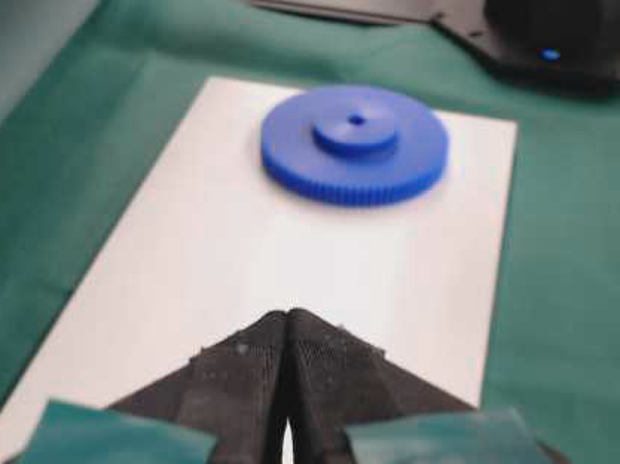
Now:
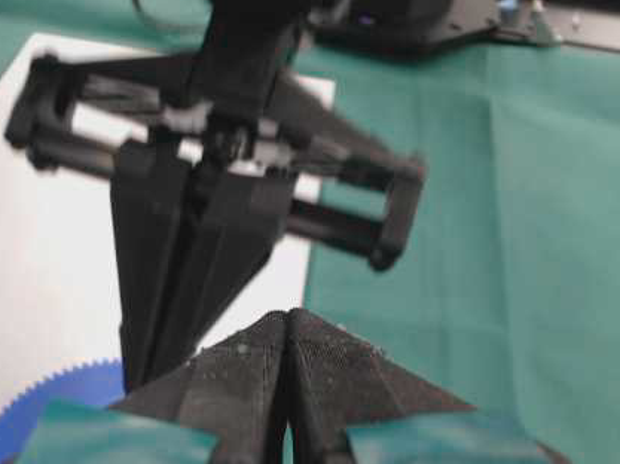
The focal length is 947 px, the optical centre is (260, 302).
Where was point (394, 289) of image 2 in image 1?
[577, 359]
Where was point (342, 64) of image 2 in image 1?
[525, 103]
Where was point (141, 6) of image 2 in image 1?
[319, 43]
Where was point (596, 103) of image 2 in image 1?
out of view
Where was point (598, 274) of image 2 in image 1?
out of view
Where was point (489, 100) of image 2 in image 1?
out of view
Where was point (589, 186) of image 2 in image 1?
out of view
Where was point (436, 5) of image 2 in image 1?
out of view
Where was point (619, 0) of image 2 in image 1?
out of view
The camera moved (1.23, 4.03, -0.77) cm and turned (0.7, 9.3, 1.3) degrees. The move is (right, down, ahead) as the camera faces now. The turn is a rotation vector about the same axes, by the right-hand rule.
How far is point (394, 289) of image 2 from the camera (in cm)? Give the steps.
Same point in image 1: (577, 359)
Lens distortion: small
With the camera's turn undone = (577, 359) rotated by (-0.7, -9.3, -1.3) degrees = (415, 363)
Parallax in y = 363 - 289 = 74 px
Pixels from centre = 363 - 302 = 61 px
Depth = (focal length * move down - pixels from centre * move ahead) / parallax = (947 * 4.03 - 61 * (-0.77)) / 74 = (3816.41 - (-46.97)) / 74 = 3863.38 / 74 = 52.2 cm
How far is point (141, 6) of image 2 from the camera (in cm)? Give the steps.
Same point in image 1: (319, 43)
Lens distortion: small
With the camera's turn undone = (319, 43) rotated by (-0.7, -9.3, -1.3) degrees = (159, 55)
Parallax in y = 55 - 6 = 49 px
Pixels from centre = 55 - 302 = -247 px
Depth = (focal length * move down - pixels from centre * move ahead) / parallax = (947 * 4.03 - (-247) * (-0.77)) / 49 = (3816.41 - 190.19) / 49 = 3626.22 / 49 = 74.0 cm
